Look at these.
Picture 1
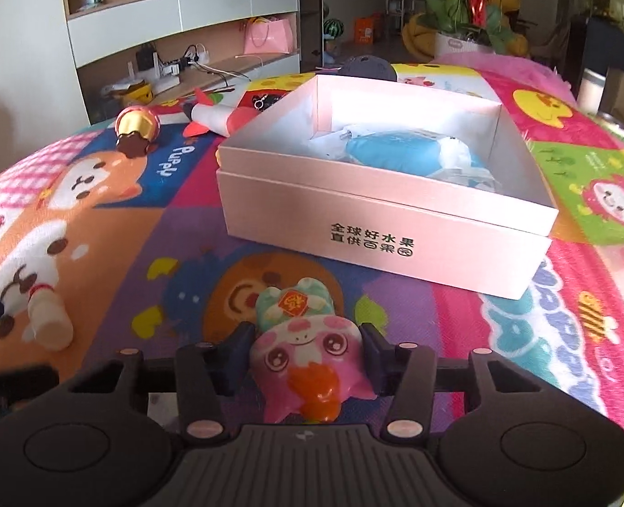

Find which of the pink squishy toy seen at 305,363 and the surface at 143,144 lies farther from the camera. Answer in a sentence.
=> Measured from the camera, the farther of the pink squishy toy seen at 305,363 and the surface at 143,144 is the surface at 143,144.
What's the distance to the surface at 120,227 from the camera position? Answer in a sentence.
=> The surface at 120,227 sits 24.5 cm from the camera.
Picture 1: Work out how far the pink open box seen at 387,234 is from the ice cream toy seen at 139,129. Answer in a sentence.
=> From the pink open box seen at 387,234 to the ice cream toy seen at 139,129 it is 29.2 cm.
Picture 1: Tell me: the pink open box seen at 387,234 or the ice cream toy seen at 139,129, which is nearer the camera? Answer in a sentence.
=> Of the pink open box seen at 387,234 and the ice cream toy seen at 139,129, the shallower in depth is the pink open box.
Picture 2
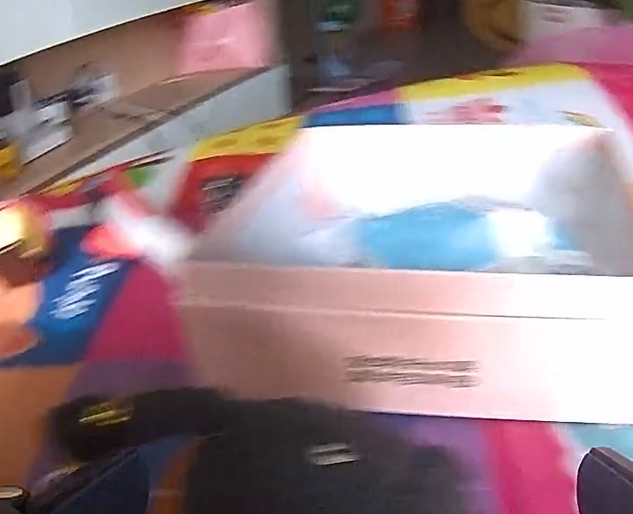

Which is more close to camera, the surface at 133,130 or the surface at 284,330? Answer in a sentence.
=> Checking the surface at 133,130 against the surface at 284,330, the one with less depth is the surface at 284,330.
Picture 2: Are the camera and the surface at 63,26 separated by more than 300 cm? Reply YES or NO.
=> NO
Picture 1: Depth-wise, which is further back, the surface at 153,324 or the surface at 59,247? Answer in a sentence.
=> Between the surface at 59,247 and the surface at 153,324, the one that lies farther from the camera is the surface at 59,247.
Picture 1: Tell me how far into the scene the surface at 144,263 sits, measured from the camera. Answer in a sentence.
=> The distance from the camera to the surface at 144,263 is 21.5 cm.
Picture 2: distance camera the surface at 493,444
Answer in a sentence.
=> The photo places the surface at 493,444 at a depth of 24.8 cm.
